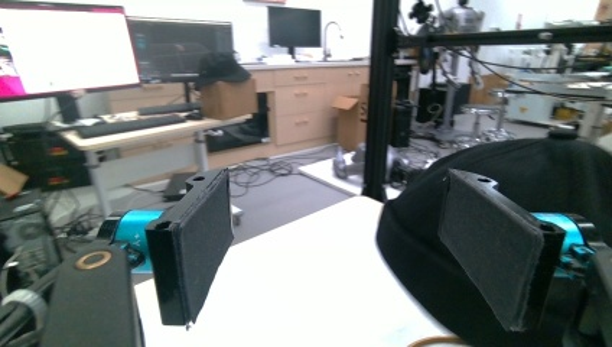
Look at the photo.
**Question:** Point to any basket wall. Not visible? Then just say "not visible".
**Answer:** not visible

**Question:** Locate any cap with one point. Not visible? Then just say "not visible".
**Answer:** column 544, row 177

